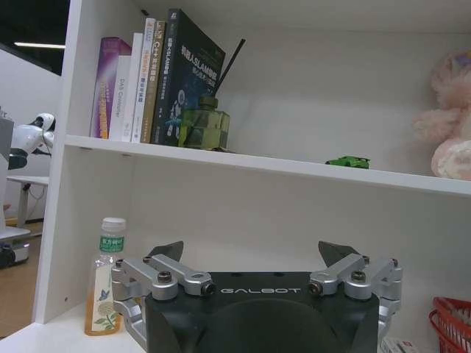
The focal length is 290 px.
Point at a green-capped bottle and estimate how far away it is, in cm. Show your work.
Location: (105, 285)
Endpoints: (101, 335), (109, 217)
Apparent span = sqrt((109 - 101)**2 + (335 - 217)**2) = 118 px
Real span ~ 20.6 cm
Depth = focal length * real span / apparent span = 290 * 20.6 / 118 = 50.6 cm
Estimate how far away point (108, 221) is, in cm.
52.0
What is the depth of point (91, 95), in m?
0.564
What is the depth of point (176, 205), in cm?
72.2
